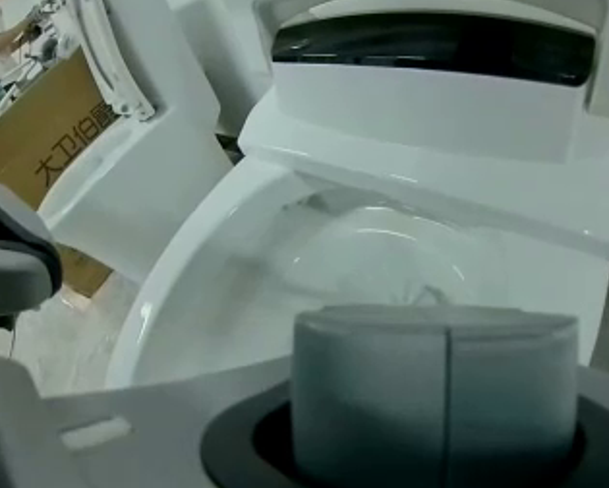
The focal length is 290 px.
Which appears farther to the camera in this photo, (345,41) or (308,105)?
(308,105)

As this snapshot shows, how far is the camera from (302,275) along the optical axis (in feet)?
1.338

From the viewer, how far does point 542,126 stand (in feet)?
0.441

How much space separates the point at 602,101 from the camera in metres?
0.100

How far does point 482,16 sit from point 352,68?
0.109m

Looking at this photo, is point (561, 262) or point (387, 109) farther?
point (387, 109)

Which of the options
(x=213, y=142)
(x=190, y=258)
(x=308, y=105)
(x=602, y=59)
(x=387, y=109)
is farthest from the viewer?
(x=213, y=142)

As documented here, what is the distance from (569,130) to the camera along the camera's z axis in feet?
0.404

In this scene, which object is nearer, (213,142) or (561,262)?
(561,262)

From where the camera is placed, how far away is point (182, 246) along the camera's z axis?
0.327 metres

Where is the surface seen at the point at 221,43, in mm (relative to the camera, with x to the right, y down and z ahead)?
(-259, -513, 716)

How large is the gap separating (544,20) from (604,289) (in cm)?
18.9

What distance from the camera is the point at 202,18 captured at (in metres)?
0.685

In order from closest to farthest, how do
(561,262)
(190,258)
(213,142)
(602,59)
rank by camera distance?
(602,59)
(561,262)
(190,258)
(213,142)

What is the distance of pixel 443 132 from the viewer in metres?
0.187

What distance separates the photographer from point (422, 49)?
16.7 centimetres

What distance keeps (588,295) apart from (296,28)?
34.5 centimetres

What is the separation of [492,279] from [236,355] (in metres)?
0.309

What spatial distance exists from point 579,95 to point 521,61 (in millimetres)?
45

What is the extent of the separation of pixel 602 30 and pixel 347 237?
1.146 ft

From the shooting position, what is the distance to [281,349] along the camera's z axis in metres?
0.400

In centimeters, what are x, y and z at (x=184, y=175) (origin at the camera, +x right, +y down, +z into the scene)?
(-32.5, -17.2, 80.2)

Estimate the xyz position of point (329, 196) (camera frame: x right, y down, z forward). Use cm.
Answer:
(3.1, -6.1, 37.9)
